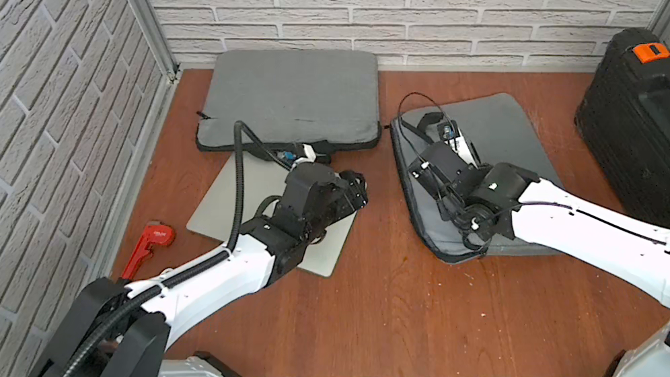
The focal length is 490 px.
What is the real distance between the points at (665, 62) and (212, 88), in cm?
94.5
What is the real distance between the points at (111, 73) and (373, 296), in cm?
69.3
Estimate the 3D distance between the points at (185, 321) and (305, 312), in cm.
40.2
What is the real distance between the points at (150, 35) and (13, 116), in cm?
46.1
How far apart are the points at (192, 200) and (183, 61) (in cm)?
43.2
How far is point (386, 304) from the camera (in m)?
0.866
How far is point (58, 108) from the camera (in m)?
0.839
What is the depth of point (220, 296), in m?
0.536
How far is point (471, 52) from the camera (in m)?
1.241
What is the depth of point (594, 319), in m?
0.856
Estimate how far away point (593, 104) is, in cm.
101.3
